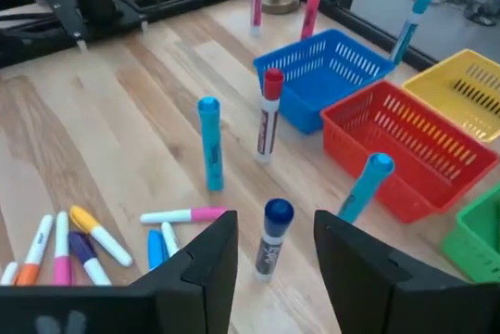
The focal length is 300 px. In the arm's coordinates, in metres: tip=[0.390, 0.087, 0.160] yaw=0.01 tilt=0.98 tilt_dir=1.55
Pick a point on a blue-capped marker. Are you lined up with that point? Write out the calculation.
Blue-capped marker: pixel (379, 168)
Spot straight below the gripper: (249, 313)
Offset right in the picture ≈ 0.084 m
Offset up in the picture ≈ 0.073 m
Picture right, in the arm's axes = (cos(yaw), sin(yaw)) = (cos(0.01), sin(0.01)) = (1.000, 0.010)
Picture up, in the arm's axes = (-sin(yaw), cos(yaw)) = (-0.010, 1.000)
Move = offset right · picture right + offset up · picture up = 0.084 · (1.000, 0.010) + 0.073 · (-0.010, 1.000) = (0.083, 0.074) m
Target = tip + move = (0.390, 0.087) + (0.083, 0.074) = (0.473, 0.161) m
Length of the move = √(0.083² + 0.074²) = 0.111 m
Lined up (within 0.02 m)? 0.111 ≥ 0.02, so no
